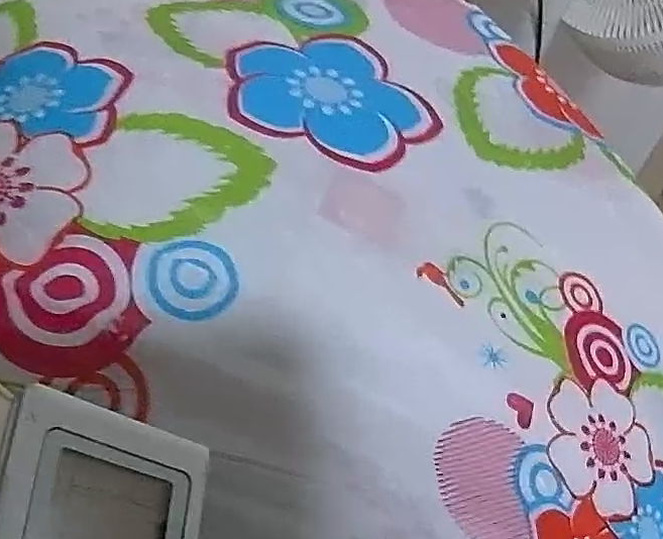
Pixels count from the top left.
Q1. Tell me the distance between the camera and the point at (228,282). No need to be exact.
A1. 7 inches

Q2. If you measured from the camera, would the point at (209,48) or the point at (211,388) be closer?
A2. The point at (211,388)

Q3. whats closer to the camera the point at (396,129) or the point at (159,486)
A3. The point at (159,486)

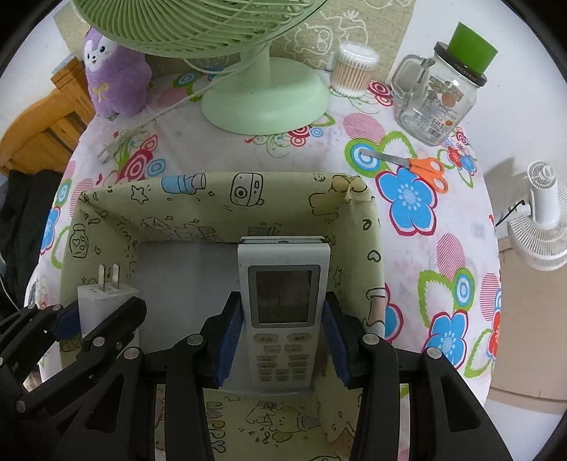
Q4. Tell me the distance between the camera and the point at (389,91). No need to be exact.
A4. 10 inches

Q5. If you measured from the camera, would the point at (302,390) or the point at (381,343) be closer?
A5. The point at (381,343)

Q6. whats closer to the camera the point at (371,300) or the point at (369,386)
A6. The point at (369,386)

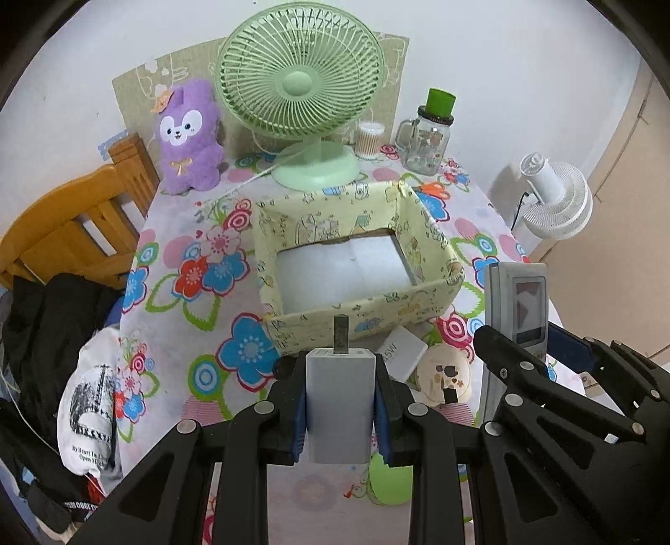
Q7. Tell me the distance between the camera and the point at (436,98). No need to be exact.
A7. 13 inches

Q8. If you measured from the camera, would the point at (146,248) or the point at (520,357) be closer?
A8. The point at (520,357)

Q9. whats closer to the camera the point at (275,401) or the point at (204,281)
A9. The point at (275,401)

